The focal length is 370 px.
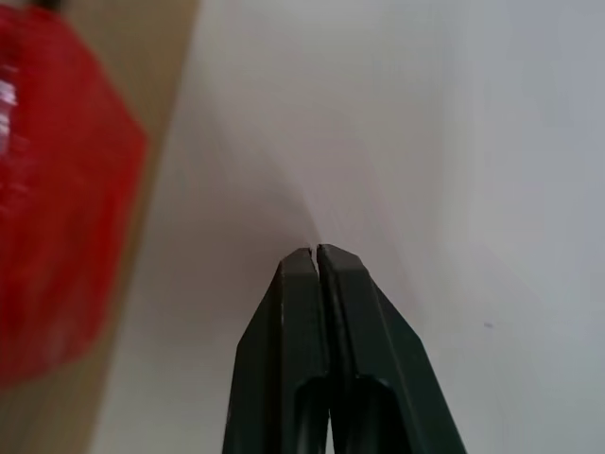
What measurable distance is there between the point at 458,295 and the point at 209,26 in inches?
4.58

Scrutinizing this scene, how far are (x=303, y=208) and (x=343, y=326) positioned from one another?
0.055 metres

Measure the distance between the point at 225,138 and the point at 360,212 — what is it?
1.87 inches

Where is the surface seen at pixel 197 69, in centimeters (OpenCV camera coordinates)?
(-3.1, -4.9, 11.7)

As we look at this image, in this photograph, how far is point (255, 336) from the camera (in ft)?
0.213

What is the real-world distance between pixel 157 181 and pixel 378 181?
67 millimetres

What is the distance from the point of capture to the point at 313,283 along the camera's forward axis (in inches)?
2.84

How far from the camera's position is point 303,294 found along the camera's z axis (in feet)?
0.227

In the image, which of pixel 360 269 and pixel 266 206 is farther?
pixel 266 206

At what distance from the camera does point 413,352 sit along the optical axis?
0.063 meters

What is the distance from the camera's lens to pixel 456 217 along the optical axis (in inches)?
4.70

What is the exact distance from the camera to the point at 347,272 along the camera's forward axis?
74mm

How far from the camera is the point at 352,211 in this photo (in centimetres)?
11.7

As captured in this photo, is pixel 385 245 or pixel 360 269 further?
pixel 385 245

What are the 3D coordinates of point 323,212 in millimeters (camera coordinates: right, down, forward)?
(9, -5, 114)

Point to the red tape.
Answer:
(57,189)

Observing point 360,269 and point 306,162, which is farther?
point 306,162

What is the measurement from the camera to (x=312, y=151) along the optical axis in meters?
0.117
